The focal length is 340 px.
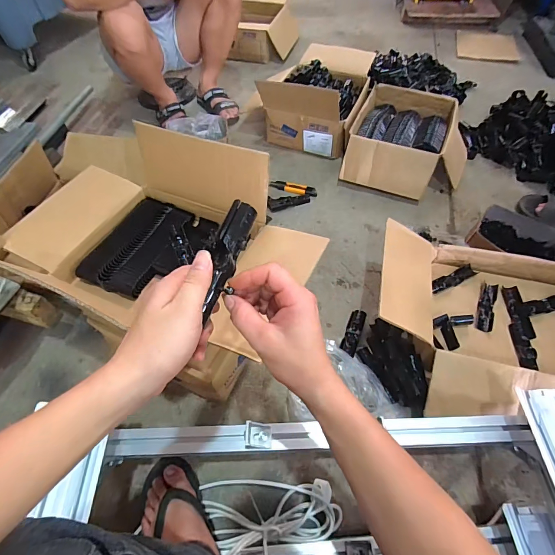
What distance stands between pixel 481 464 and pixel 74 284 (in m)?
0.868

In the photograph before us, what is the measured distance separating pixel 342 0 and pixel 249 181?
7.199ft

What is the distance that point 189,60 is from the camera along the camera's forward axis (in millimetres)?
1326

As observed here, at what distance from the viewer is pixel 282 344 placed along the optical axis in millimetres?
296

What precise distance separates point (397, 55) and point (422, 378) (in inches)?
56.31

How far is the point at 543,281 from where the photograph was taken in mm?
813

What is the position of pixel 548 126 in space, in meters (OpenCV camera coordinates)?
(0.920, -0.512, 1.161)

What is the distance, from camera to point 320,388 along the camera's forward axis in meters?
0.302

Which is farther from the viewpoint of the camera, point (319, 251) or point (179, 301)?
point (319, 251)

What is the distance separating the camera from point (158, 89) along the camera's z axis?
1214 mm

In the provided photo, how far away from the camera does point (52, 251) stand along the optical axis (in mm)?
653

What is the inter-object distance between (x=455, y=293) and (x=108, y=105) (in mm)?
1534

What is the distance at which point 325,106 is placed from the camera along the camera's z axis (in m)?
1.059

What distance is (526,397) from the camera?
0.544 metres

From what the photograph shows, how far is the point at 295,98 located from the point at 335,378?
1025 millimetres

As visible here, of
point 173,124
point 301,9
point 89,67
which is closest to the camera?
point 173,124

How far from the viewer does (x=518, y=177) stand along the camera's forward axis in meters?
1.155

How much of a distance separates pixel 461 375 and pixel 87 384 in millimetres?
645

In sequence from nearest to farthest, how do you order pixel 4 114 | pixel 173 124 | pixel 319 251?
pixel 319 251
pixel 173 124
pixel 4 114

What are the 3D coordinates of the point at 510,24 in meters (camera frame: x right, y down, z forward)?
(1.427, -1.555, 2.099)

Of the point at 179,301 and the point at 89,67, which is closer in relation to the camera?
the point at 179,301

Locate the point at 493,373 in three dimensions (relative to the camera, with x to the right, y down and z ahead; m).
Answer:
(0.403, 0.180, 0.640)
